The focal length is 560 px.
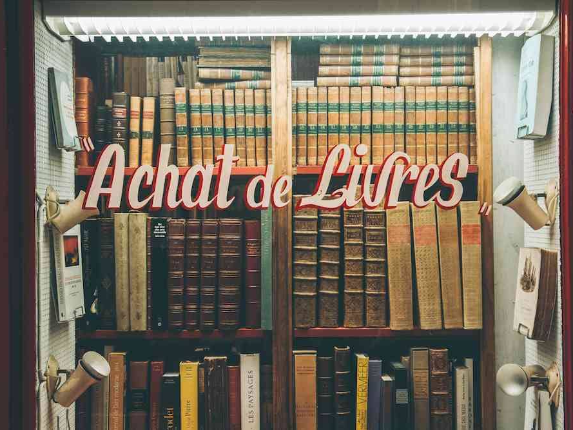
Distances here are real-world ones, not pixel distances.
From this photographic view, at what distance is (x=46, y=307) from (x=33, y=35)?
2.30ft

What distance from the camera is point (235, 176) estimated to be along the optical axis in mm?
1524

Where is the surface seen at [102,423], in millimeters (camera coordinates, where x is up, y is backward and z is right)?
(-592, -1598, -524)

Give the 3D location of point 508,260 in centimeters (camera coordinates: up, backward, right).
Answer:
(-13, -158, 64)

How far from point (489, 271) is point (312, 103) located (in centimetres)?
70

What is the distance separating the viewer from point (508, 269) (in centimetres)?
158

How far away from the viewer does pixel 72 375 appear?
1.50 metres

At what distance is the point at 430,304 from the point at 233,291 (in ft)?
1.87

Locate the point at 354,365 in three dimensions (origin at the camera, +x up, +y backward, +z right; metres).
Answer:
(-0.44, -1.63, 0.20)

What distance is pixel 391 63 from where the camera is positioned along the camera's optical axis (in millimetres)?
1588

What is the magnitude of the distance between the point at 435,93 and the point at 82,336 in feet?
3.99

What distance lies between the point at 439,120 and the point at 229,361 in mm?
925

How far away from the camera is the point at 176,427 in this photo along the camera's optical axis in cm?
161

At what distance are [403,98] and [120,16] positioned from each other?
2.63 ft

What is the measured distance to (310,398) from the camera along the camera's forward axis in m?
1.63

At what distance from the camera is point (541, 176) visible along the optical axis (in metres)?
1.50

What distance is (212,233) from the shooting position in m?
1.58

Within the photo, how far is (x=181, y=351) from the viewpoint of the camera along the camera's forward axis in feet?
5.33
